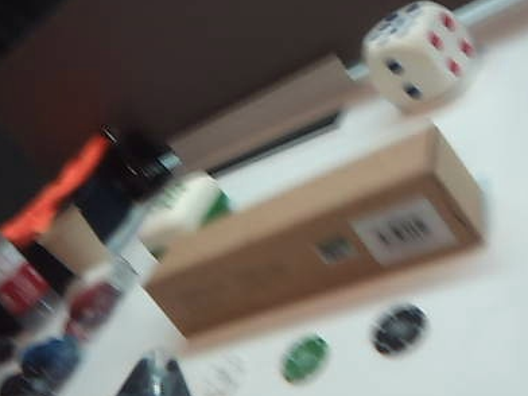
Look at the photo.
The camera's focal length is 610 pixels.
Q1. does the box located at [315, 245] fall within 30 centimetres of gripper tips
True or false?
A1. false

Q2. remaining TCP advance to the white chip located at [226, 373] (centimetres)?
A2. 24.9

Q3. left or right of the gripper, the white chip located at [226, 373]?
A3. right

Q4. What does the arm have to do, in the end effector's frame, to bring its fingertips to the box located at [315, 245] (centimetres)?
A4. right: 8.0 / down: 24.2 / forward: 28.8

